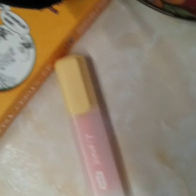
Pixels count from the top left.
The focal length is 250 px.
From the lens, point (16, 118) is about 19.0 cm away.
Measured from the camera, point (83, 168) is 17.4 cm away.
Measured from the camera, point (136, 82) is 18.3 cm away.
